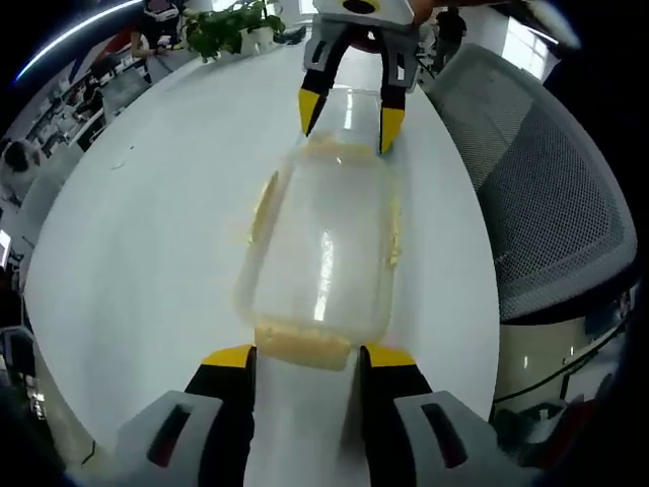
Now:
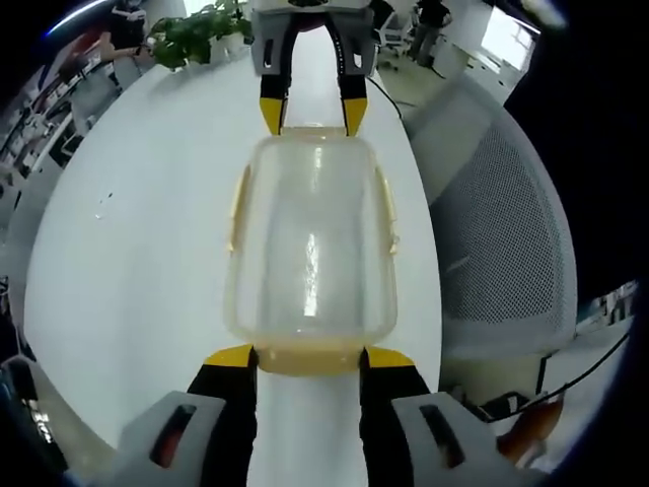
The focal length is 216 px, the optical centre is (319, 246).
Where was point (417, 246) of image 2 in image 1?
[451, 175]
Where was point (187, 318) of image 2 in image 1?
[176, 233]
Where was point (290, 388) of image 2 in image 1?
[286, 327]
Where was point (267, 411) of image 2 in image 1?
hidden
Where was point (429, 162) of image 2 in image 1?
[454, 121]
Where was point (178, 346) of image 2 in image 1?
[157, 267]
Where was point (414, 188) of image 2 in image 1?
[441, 132]
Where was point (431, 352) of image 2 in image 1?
[486, 294]
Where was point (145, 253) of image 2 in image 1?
[154, 181]
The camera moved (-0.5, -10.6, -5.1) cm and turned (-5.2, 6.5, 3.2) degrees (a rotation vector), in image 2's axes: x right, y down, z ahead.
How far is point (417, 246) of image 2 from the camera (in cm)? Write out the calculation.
In image 1: (451, 175)
Lens distortion: too large to triangulate
Depth ≈ 25.9 cm
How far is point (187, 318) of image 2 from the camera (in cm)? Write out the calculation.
In image 1: (176, 233)
Lens distortion: too large to triangulate
Depth ≈ 21.4 cm
